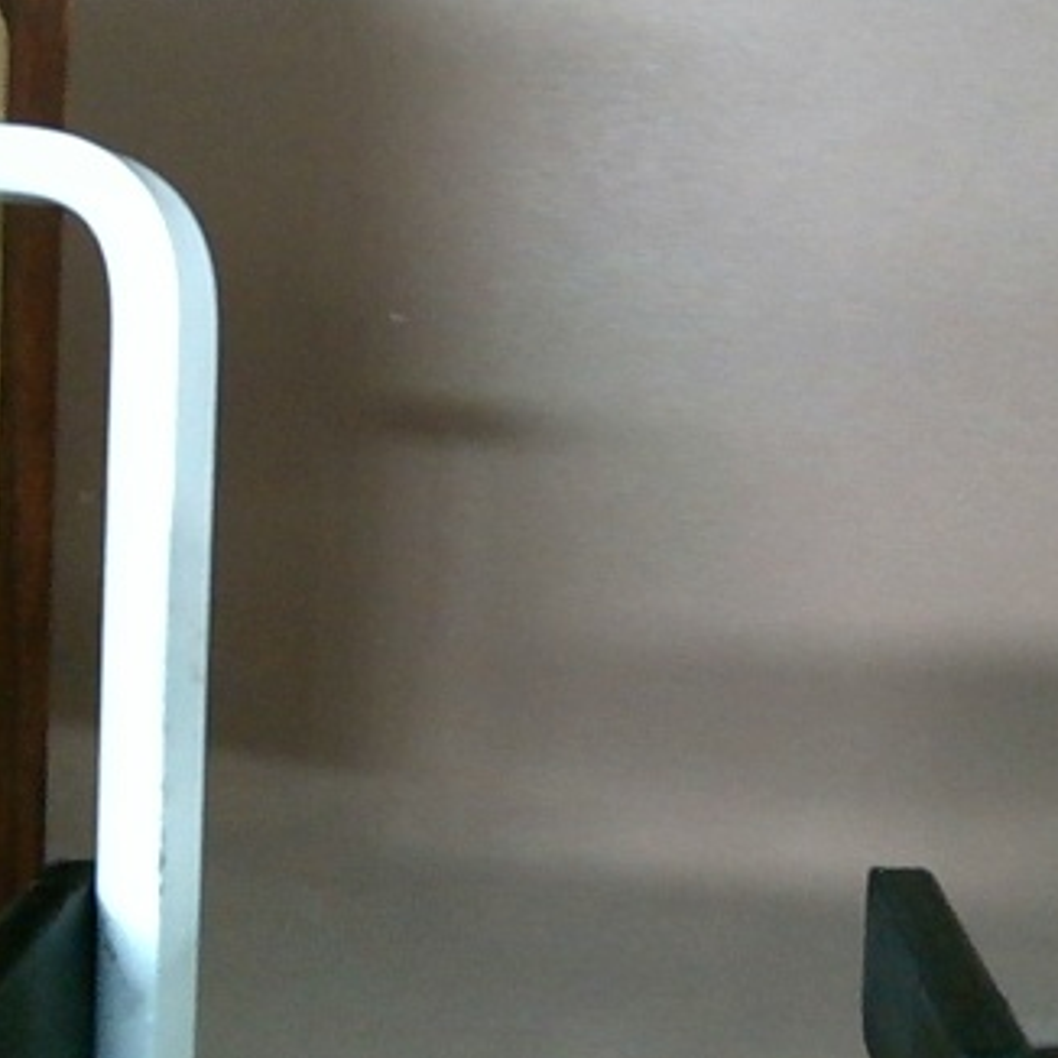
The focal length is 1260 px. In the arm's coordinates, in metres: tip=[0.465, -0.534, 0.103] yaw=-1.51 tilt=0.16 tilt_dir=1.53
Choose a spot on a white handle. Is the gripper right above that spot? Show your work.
White handle: at (147, 634)
Spot straight below the gripper: (611, 666)
Offset right in the picture ~ -0.030 m
Offset up in the picture ~ 0.043 m
Picture right, in the arm's axes = (cos(yaw), sin(yaw)) = (cos(-1.51), sin(-1.51)) = (0.061, -0.998)
Picture up, in the arm's axes = (-sin(yaw), cos(yaw)) = (0.998, 0.061)
Move = offset right * picture right + offset up * picture up = -0.030 * (0.061, -0.998) + 0.043 * (0.998, 0.061) = (0.041, 0.033) m
Goal = tip + move = (0.465, -0.534) + (0.041, 0.033) = (0.506, -0.501) m
Length of the move = sqrt(0.041**2 + 0.033**2) = 0.053 m
Lined up (within 0.02 m)? 0.053 >= 0.02, so no
